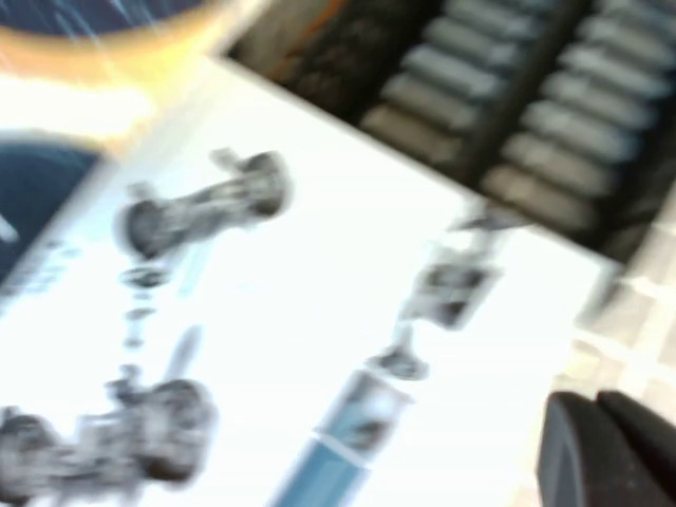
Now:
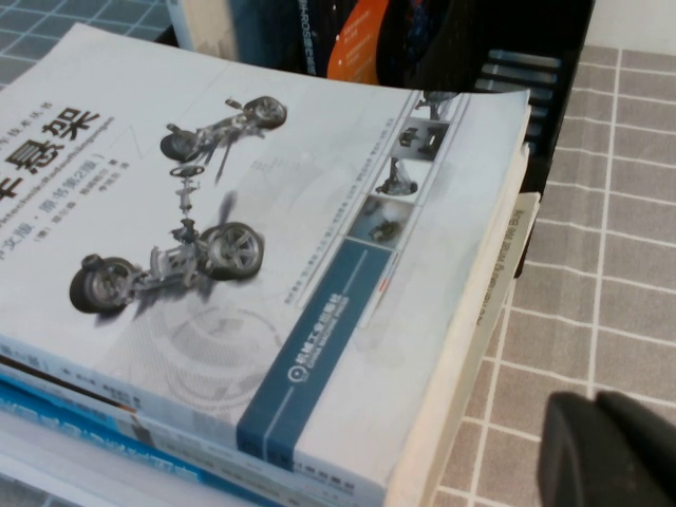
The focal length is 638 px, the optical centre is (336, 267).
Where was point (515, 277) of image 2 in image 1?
hidden
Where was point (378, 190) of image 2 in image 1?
[375, 362]
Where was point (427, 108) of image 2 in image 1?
[469, 235]
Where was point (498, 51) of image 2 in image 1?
out of view
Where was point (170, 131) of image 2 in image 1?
[137, 197]
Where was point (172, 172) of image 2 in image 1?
[123, 277]
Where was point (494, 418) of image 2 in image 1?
out of view
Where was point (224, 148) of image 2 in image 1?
[199, 242]
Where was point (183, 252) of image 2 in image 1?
[119, 423]
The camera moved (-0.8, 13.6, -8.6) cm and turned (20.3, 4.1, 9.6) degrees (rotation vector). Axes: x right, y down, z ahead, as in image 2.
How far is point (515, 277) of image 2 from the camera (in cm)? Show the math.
In image 1: hidden, so can't triangulate
Estimated depth ≈ 39.6 cm
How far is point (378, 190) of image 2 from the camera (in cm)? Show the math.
In image 1: (375, 362)
Lens distortion: small
With the camera's turn undone = (375, 362) rotated by (-20.3, -4.1, -9.6) degrees = (369, 610)
Parallax in y = 610 - 190 = 420 px
Pixels from centre = 610 - 267 = 343 px
Depth = (focal length × move down - pixels from centre × move ahead) / parallax = (638 × 13.6 - 343 × (-8.6)) / 420 = (8676.8 - (-2949.8)) / 420 = 11626.6 / 420 = 27.7 cm
